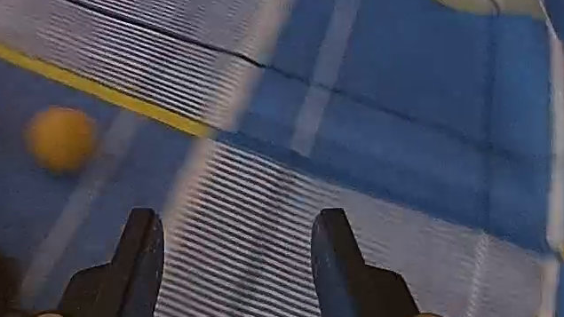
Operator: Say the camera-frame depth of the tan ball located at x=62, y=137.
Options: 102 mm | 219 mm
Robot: 219 mm
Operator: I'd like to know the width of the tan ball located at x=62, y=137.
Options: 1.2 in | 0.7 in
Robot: 1.2 in
